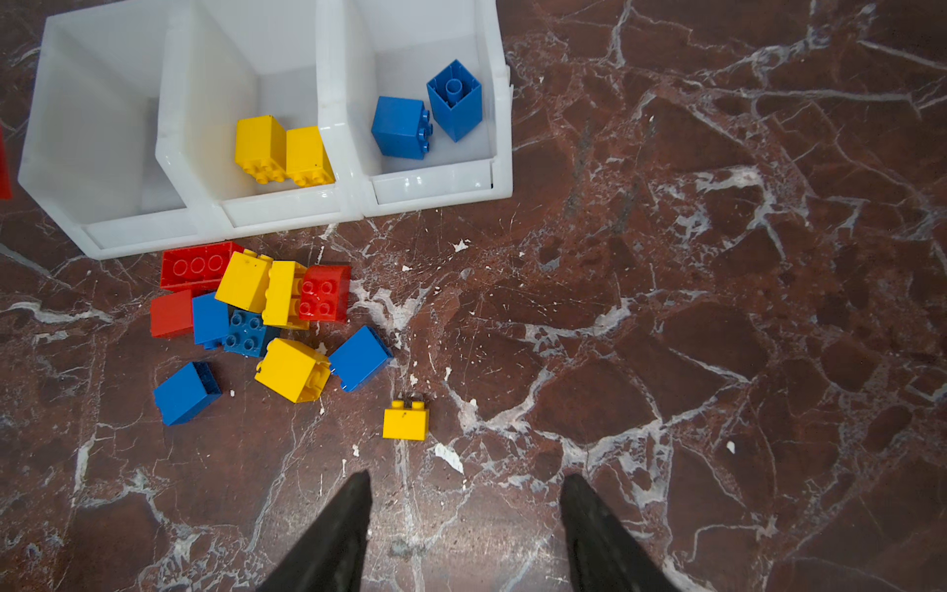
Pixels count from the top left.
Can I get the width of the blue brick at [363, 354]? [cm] approximately 4.1 cm
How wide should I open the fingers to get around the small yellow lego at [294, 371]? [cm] approximately 4.9 cm
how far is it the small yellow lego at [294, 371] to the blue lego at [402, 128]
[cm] approximately 19.6 cm
